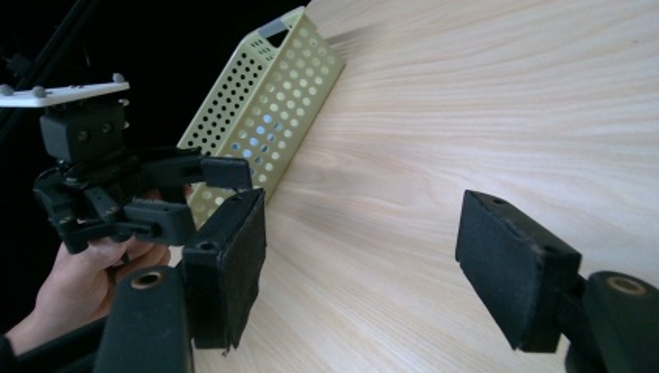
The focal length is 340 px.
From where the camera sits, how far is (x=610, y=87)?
0.597 feet

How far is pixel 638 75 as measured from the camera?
175 mm

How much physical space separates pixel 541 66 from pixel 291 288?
0.252m

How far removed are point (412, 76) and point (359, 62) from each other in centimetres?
10.6

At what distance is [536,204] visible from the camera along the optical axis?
0.181 m

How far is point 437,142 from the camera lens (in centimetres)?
25.4

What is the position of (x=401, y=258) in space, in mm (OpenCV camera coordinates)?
(49, 49, 228)

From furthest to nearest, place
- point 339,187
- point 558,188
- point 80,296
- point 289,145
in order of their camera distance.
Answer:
point 289,145, point 339,187, point 80,296, point 558,188

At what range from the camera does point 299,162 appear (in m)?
0.394

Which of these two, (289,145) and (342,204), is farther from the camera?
(289,145)

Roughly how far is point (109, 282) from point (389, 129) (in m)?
0.260

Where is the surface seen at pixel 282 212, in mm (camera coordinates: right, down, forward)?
(-51, 28, 369)

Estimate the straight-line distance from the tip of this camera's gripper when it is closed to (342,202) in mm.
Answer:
190

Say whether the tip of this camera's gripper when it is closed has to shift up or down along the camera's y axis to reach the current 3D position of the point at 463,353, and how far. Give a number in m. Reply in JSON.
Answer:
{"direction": "down", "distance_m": 0.080}

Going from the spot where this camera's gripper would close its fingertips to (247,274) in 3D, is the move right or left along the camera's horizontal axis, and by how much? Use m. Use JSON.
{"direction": "left", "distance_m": 0.029}

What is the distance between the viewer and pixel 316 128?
403mm

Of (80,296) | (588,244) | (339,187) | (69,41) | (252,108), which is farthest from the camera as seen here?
(69,41)

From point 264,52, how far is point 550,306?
547 mm

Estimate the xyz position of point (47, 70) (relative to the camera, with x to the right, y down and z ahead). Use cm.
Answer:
(-69.0, -28.4, 82.2)

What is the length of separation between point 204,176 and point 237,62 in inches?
14.09

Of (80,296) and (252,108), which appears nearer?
(80,296)

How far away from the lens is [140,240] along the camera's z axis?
0.190 m

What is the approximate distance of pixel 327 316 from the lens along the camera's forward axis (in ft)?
0.825

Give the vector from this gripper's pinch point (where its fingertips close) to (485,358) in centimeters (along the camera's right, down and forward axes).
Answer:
(6.8, 7.8, 5.2)

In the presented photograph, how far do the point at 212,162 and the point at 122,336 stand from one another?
21.0 centimetres

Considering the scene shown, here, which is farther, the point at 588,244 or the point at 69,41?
the point at 69,41

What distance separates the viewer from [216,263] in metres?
0.067
